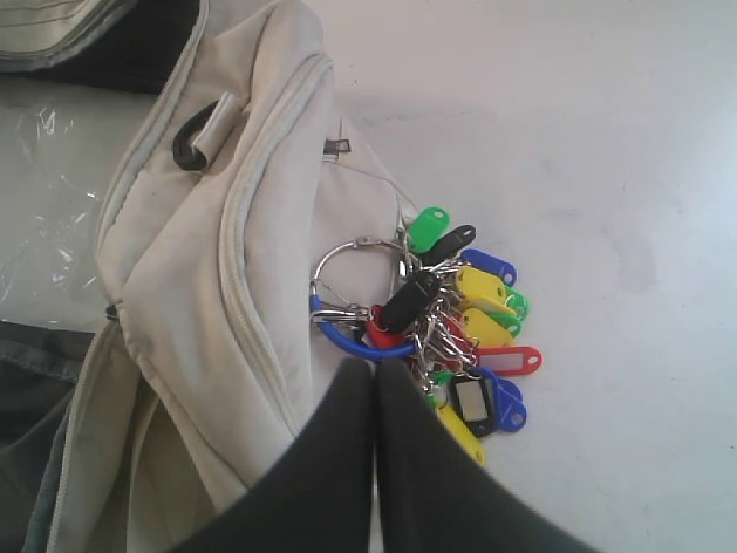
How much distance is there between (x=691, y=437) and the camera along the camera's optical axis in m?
0.37

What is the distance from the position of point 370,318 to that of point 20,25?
33.8 cm

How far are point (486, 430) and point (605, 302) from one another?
0.13 meters

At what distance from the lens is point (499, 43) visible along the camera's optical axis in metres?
0.56

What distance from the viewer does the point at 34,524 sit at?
0.761 ft

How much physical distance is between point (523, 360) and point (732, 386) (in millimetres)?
137

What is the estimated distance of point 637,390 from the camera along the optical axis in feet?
1.27

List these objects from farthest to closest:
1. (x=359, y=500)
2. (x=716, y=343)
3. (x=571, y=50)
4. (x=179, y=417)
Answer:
(x=571, y=50), (x=716, y=343), (x=179, y=417), (x=359, y=500)

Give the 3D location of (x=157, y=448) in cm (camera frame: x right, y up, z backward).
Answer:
(-9.9, -8.1, -27.8)

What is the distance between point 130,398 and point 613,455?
28.3 cm

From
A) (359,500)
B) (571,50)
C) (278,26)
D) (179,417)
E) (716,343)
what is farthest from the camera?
(571,50)

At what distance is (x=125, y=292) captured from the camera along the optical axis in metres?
0.24

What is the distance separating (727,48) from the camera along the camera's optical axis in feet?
1.80

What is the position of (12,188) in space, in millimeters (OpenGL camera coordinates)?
(-264, 66, -428)

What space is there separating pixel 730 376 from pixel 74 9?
0.52 m

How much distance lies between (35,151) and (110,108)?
0.215ft

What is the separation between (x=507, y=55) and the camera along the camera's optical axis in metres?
0.55

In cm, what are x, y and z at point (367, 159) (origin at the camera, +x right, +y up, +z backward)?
(-0.1, 8.7, -42.9)

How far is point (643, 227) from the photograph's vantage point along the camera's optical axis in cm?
45.0

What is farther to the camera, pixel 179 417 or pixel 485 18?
pixel 485 18

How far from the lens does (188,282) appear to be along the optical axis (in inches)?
9.70

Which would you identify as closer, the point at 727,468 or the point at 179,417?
the point at 179,417

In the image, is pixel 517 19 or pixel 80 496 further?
pixel 517 19
